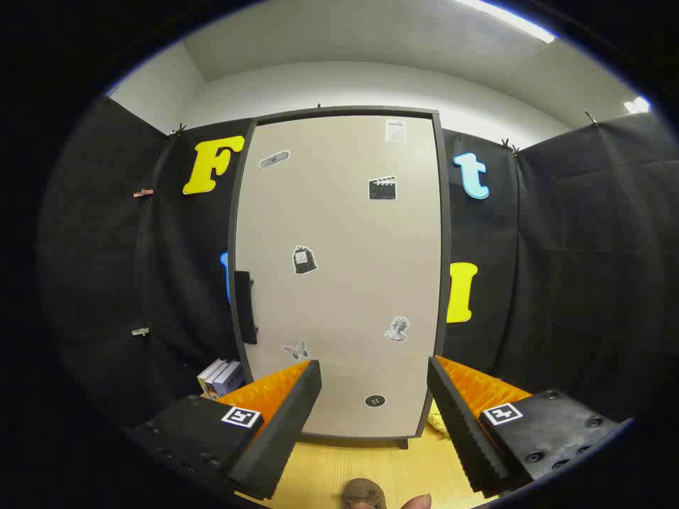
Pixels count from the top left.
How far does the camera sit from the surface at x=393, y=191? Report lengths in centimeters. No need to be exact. Approx. 35 cm.
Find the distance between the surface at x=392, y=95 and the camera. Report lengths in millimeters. Approx. 907 mm.
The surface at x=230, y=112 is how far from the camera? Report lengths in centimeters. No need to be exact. Approx. 90 cm.
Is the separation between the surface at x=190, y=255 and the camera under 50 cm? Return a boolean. False
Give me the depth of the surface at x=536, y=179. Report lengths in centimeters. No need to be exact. Approx. 72 cm.
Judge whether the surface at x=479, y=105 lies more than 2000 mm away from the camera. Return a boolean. False
